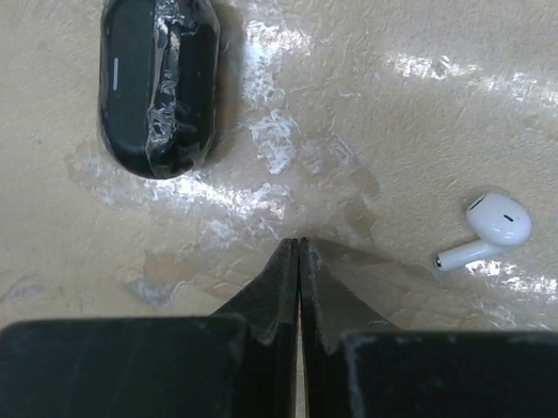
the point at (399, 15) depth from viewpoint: 12.7 cm
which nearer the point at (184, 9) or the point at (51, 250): the point at (184, 9)
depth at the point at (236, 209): 15.8 cm
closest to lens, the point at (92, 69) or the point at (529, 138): the point at (529, 138)
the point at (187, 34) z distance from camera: 12.7 cm
